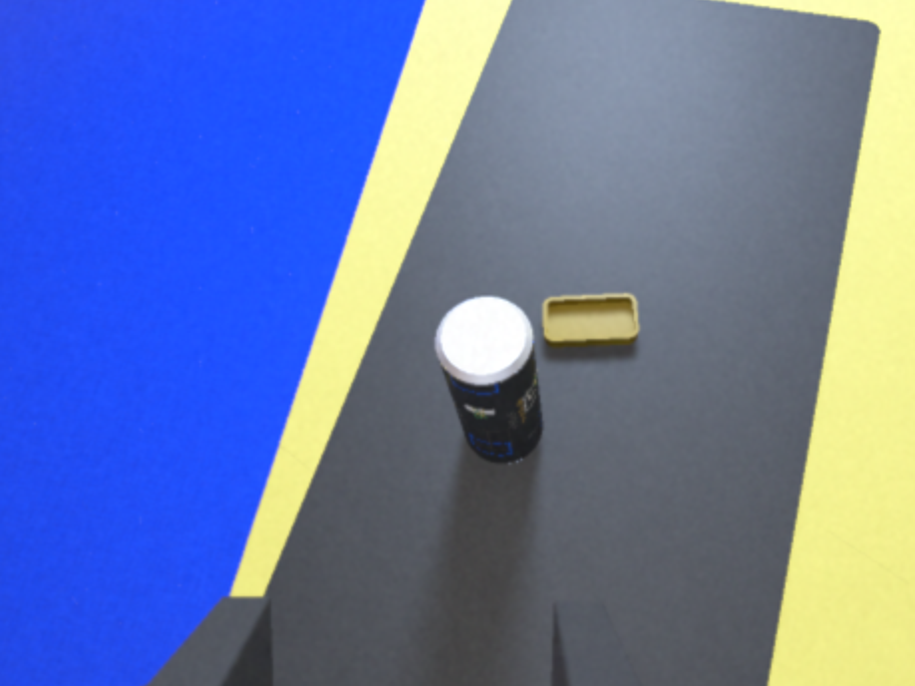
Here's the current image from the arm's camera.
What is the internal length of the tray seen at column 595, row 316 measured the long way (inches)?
2.4 in
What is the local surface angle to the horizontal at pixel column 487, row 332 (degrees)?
0°
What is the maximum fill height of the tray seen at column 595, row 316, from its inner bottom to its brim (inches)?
0.3 in
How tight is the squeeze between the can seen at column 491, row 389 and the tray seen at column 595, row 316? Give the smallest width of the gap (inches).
1.7 in
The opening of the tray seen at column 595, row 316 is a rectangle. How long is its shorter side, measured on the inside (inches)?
1.2 in
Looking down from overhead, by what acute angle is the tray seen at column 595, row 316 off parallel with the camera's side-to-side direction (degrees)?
1°
